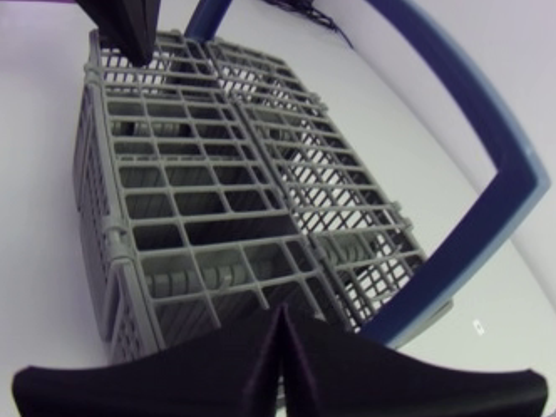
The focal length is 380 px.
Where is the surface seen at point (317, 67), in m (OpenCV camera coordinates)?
(0.071, -0.257, 0.659)

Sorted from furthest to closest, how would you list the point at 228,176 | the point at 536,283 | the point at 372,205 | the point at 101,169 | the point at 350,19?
the point at 350,19 → the point at 536,283 → the point at 372,205 → the point at 228,176 → the point at 101,169

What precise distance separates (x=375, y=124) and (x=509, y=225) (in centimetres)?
55.8

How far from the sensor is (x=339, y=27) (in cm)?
91.9

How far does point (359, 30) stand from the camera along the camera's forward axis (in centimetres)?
86.9

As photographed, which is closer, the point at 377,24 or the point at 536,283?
the point at 536,283

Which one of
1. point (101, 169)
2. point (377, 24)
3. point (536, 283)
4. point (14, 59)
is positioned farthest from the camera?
point (377, 24)

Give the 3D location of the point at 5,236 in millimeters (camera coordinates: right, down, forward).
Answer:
(-182, 18, 207)

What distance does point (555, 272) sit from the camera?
0.516 m

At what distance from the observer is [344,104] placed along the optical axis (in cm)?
59.2

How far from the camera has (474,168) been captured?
648 mm

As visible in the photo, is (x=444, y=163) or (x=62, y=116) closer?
(x=62, y=116)

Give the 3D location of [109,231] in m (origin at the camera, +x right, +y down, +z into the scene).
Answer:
(-0.059, 0.008, 0.123)

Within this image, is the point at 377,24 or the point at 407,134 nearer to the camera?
the point at 407,134

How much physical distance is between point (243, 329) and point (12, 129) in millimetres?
300

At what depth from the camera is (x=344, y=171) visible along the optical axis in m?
0.207

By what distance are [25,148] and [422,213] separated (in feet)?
1.493

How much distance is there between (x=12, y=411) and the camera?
0.144 meters

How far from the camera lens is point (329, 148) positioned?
21.2 cm

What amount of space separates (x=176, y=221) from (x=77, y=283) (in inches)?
5.08

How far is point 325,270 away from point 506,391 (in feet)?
0.368

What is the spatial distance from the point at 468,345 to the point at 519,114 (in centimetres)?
44.6

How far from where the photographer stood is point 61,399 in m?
0.036
